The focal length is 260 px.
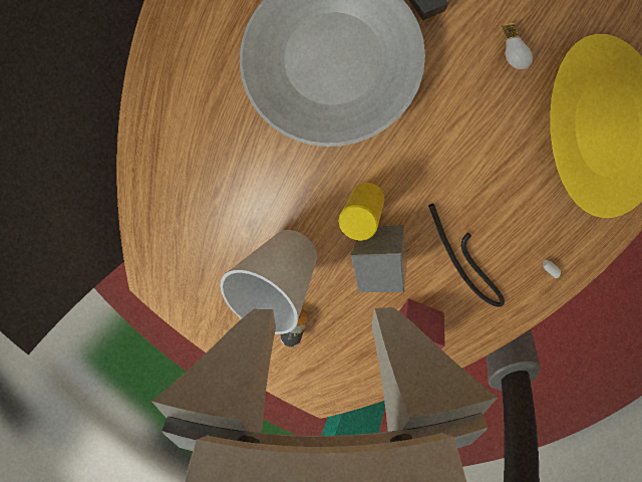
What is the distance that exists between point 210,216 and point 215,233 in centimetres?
2.6

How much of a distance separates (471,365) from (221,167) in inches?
71.59

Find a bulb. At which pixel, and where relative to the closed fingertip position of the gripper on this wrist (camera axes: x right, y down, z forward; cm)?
(516, 48), offset (14.0, -16.9, 1.2)

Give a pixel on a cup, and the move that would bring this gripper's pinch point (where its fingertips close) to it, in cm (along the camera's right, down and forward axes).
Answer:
(278,268), offset (-3.9, -0.6, 12.6)

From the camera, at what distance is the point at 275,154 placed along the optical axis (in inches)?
9.71

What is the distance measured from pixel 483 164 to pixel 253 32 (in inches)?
8.89

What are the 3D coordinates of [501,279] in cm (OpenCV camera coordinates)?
(19.8, 4.2, 23.7)

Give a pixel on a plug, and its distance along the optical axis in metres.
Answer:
[552, 269], 0.196 metres

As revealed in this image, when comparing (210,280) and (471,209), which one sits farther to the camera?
(210,280)

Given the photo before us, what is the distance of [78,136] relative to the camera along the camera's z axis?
0.944ft

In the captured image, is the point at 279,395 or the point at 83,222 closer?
the point at 83,222

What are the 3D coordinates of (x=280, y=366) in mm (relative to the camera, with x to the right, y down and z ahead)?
(-84, 258, 491)

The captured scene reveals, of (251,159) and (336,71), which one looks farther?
(251,159)

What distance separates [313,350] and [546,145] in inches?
16.89

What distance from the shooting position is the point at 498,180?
0.620 feet

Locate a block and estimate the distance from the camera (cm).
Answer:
(381, 260), 21.3 cm

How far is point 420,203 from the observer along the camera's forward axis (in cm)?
22.7

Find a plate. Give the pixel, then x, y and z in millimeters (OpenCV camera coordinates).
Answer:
(331, 66), at (9, -144, 182)

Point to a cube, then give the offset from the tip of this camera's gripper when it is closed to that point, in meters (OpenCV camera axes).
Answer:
(428, 7), offset (0.075, -0.195, 0.019)

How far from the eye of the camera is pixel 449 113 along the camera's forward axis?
17.6cm

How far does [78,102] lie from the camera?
0.248 metres

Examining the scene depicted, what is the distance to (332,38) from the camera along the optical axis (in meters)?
0.168

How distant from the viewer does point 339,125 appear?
19.9cm
